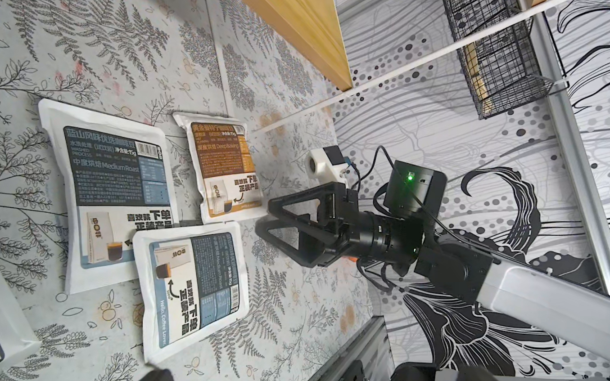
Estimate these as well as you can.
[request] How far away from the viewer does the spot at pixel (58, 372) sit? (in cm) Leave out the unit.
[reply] 18.4
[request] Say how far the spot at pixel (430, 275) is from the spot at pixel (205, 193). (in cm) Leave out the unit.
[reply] 26.8
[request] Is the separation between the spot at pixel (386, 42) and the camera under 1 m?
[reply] yes
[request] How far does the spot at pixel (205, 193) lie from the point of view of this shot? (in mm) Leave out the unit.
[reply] 310
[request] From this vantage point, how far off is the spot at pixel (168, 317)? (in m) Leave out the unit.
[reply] 0.244
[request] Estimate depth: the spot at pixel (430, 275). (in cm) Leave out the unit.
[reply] 35.1
